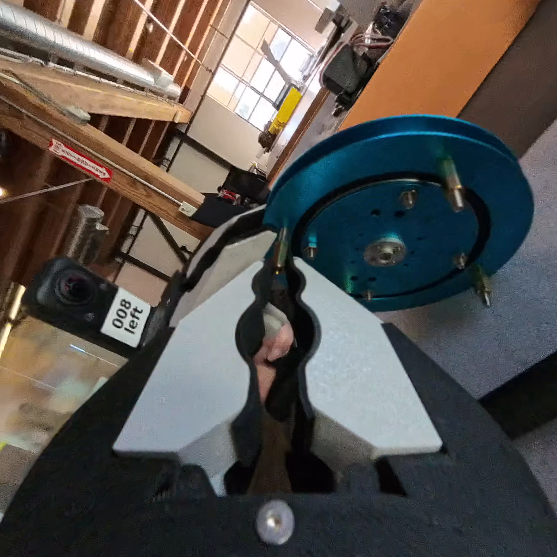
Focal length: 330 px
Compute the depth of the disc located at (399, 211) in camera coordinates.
0.14 m.
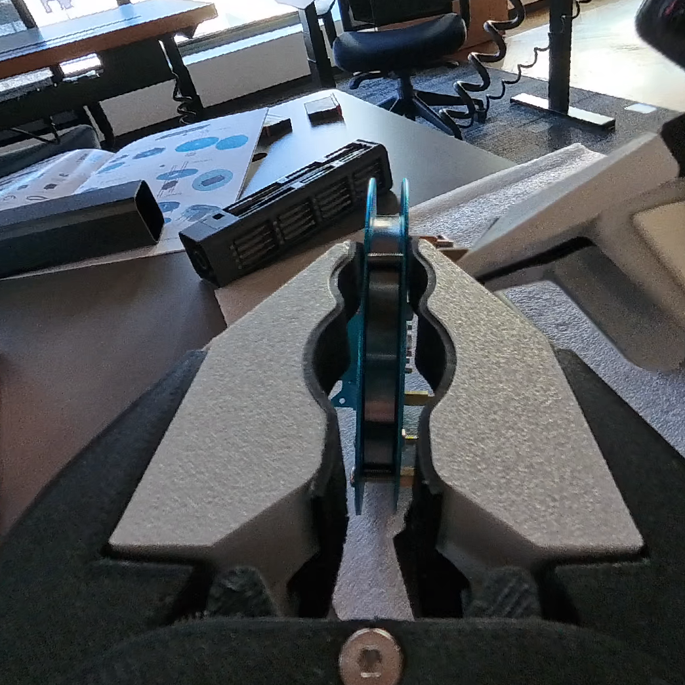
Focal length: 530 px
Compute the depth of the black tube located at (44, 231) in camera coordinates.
0.43 m.
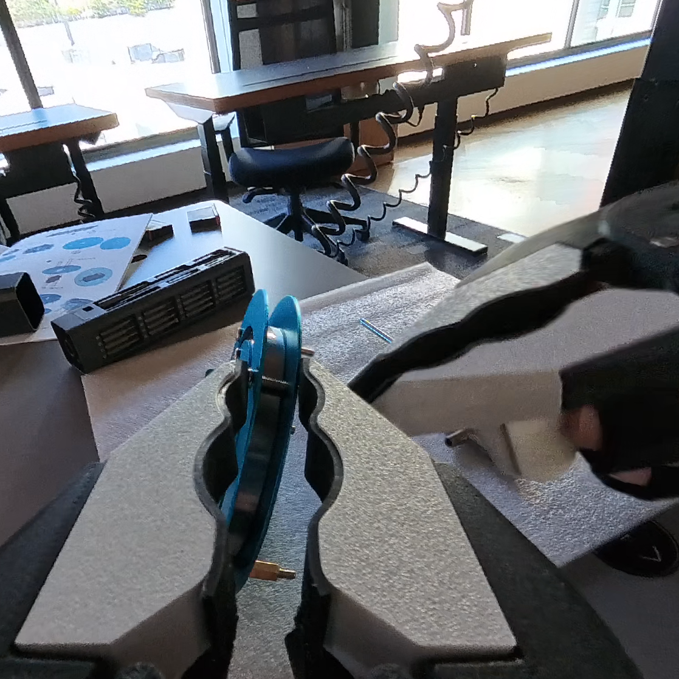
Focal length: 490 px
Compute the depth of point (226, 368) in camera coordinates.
0.12 m.
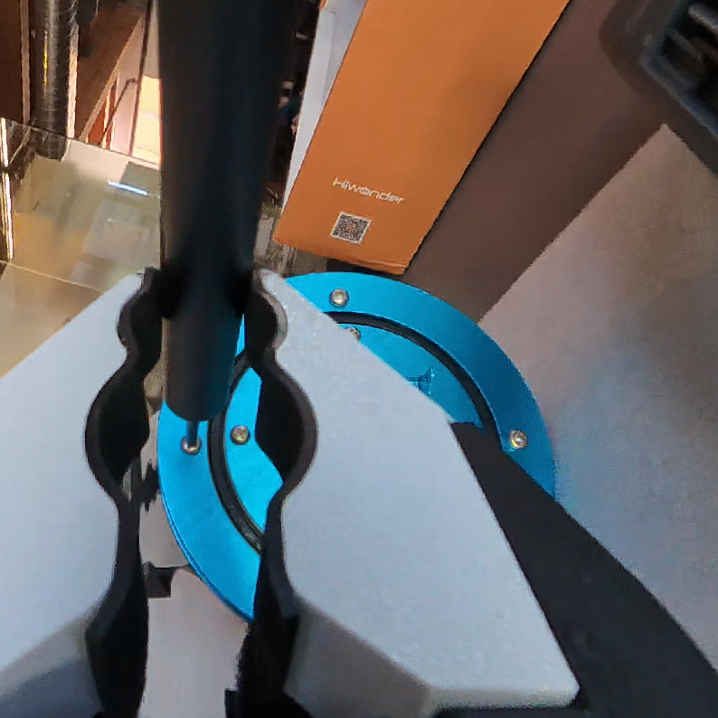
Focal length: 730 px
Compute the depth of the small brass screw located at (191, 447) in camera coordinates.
0.21 m.
